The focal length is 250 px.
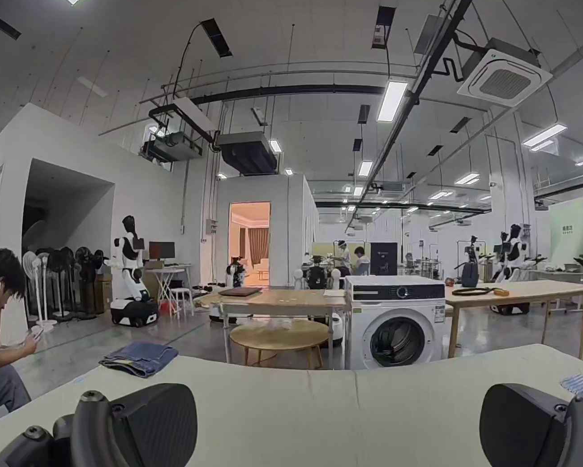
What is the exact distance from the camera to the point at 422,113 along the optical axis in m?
6.500

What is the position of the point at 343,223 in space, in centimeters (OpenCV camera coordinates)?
(179.0, -35.0, 877.7)

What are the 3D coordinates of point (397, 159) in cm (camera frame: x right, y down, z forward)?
(401.4, -297.5, 909.3)

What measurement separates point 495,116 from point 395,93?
463.0cm

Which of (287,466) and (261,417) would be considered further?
(261,417)

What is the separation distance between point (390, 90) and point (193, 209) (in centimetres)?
504.3

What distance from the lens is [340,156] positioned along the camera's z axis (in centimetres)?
955.1

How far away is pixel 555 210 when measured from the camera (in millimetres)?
3250

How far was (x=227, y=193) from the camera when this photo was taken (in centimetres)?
683.1

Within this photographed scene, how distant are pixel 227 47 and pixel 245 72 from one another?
2.981 ft

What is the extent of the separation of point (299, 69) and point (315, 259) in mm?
4745

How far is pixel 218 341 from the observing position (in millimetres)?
2797

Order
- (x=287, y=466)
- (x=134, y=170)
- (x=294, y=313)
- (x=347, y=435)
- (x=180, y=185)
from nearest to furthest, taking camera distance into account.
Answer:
(x=287, y=466), (x=347, y=435), (x=294, y=313), (x=134, y=170), (x=180, y=185)

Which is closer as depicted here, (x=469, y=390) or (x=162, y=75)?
(x=469, y=390)

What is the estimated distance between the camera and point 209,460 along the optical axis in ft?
1.289

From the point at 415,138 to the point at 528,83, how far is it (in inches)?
256.60

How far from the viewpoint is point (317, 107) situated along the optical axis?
705.7cm

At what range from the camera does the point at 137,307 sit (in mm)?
3080

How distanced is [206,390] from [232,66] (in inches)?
252.31

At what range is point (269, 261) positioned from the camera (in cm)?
654.8

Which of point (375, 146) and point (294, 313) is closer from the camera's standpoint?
point (294, 313)

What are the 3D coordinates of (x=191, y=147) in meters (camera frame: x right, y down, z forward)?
(-2.370, -2.010, 5.570)

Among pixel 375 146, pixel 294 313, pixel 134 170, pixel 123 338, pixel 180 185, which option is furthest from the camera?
pixel 375 146
